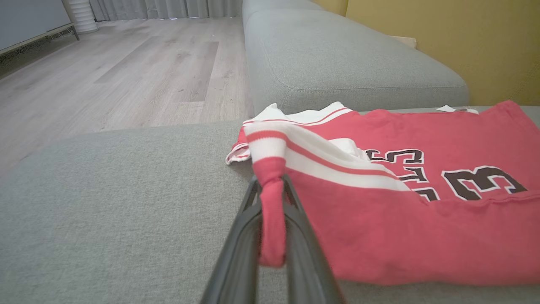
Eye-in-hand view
Operator: Point to the jersey, then give the depth in mm. If something is missing from the image, reply 'missing'.
Robot: (379, 228), 125 millimetres
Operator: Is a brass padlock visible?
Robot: no
